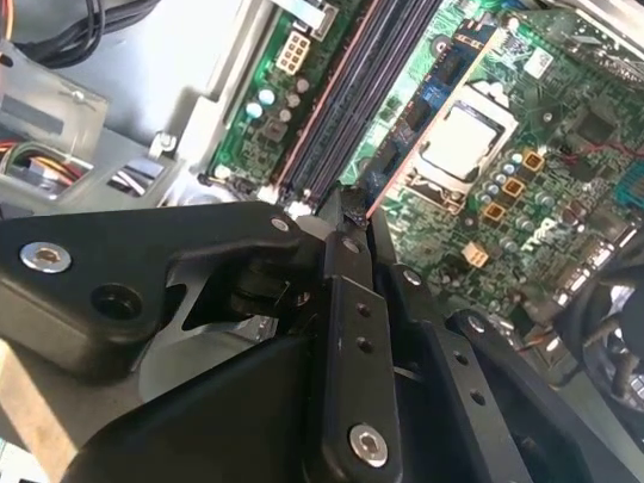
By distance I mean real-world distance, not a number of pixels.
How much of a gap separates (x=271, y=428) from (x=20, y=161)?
0.275 meters

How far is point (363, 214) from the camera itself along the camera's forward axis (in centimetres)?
14.8

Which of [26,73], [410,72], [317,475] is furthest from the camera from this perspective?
[410,72]

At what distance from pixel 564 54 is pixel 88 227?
0.857ft

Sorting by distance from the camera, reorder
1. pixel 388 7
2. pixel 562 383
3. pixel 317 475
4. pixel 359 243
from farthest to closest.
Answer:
1. pixel 562 383
2. pixel 388 7
3. pixel 359 243
4. pixel 317 475

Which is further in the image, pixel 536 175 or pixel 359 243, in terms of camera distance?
pixel 536 175

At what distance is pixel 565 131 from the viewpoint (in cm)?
27.1

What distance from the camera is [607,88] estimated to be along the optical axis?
0.852 ft

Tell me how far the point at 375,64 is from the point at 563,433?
206 millimetres

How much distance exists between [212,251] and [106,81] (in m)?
0.222

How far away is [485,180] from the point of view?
0.284 metres

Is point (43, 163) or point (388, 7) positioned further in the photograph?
point (43, 163)

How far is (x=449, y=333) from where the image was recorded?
99mm

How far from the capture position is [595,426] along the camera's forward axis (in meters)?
0.245

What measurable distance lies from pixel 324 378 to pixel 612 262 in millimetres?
243

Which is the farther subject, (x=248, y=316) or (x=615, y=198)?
(x=615, y=198)

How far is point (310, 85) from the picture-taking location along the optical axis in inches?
9.81

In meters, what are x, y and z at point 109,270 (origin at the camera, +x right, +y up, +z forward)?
(-0.033, -0.005, 0.075)

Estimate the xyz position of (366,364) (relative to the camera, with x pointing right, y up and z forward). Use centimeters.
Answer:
(0.7, -2.0, 7.8)

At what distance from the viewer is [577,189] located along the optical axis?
288mm

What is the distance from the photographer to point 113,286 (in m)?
0.073

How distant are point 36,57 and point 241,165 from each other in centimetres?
11.3

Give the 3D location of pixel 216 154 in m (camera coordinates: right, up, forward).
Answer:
(-0.060, 0.050, 0.272)
